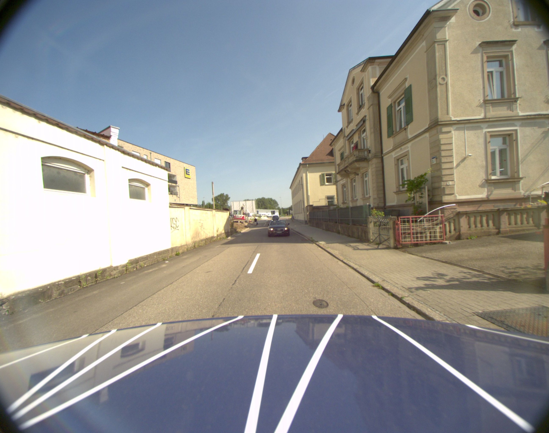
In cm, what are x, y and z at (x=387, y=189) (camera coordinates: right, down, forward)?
(772, -199, 1326)

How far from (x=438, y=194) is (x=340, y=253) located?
577 centimetres

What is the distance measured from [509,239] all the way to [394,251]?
3.64 meters

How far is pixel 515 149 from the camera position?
8.82 metres

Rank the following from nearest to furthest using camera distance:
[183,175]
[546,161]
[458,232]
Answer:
[458,232]
[546,161]
[183,175]

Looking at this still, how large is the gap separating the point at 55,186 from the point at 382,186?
622 inches

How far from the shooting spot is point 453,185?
29.0ft

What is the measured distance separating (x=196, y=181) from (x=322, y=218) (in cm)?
5306

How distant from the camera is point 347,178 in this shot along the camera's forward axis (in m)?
19.1

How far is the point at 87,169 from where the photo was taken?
17.0 feet

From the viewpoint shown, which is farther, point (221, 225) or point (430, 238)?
point (221, 225)

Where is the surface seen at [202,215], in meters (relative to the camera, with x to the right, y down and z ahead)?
(-4.83, -0.21, 12.76)

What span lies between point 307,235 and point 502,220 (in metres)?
10.0

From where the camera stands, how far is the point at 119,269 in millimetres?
5965

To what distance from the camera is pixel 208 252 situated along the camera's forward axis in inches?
408

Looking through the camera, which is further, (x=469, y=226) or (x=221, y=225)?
(x=221, y=225)

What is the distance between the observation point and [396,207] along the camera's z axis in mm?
12222

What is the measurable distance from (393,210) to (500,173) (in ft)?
15.2

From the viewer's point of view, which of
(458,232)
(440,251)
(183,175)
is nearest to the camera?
(440,251)

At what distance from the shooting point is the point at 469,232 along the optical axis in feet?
23.3

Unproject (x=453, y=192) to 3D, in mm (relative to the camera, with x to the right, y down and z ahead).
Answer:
(8114, -1191, 8798)

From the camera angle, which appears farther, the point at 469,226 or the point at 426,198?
the point at 426,198

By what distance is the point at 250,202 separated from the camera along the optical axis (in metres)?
48.6
